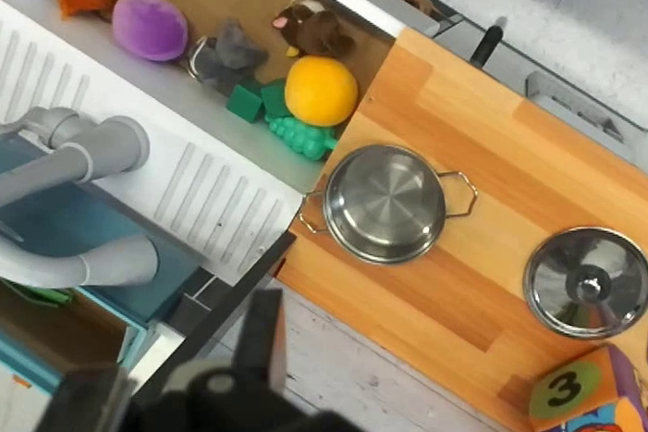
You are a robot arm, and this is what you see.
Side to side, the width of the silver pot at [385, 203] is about 4.1 inches.
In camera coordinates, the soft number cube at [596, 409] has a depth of 19.5 inches.
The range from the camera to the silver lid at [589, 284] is 21.4 inches.
